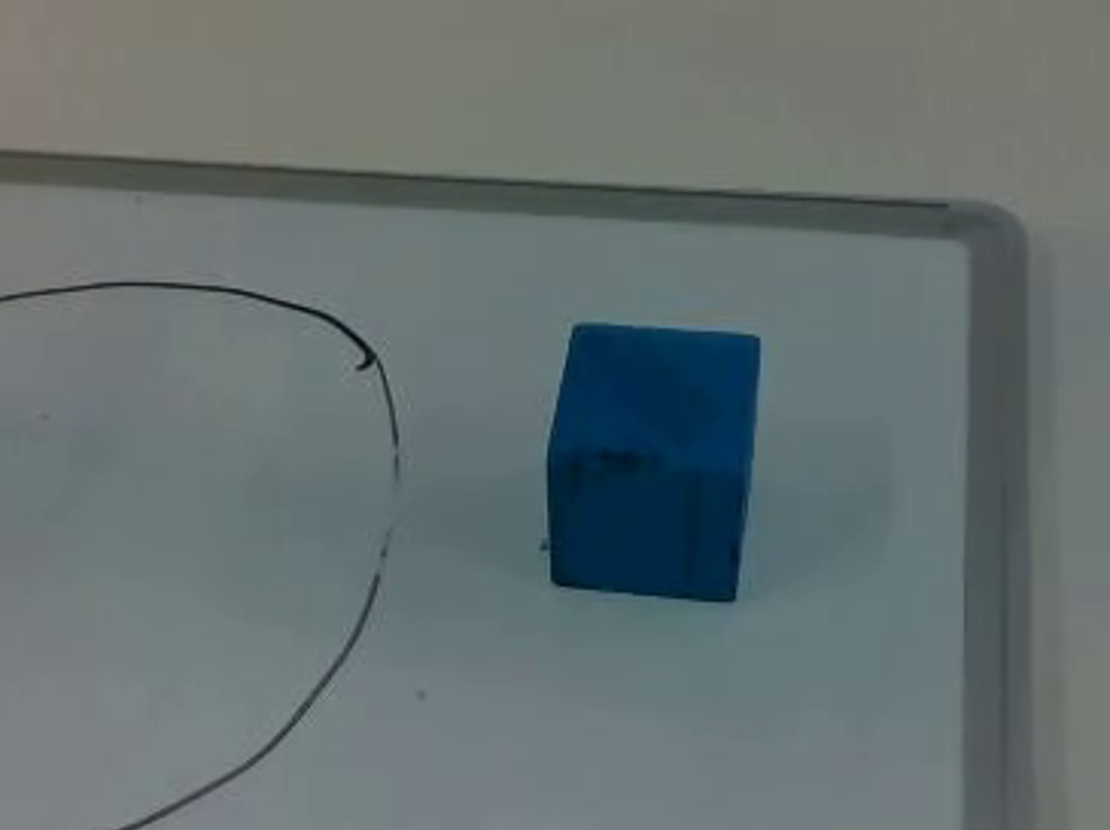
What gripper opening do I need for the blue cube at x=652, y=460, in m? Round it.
about 0.05 m
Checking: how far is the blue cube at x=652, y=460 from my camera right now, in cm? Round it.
about 44 cm
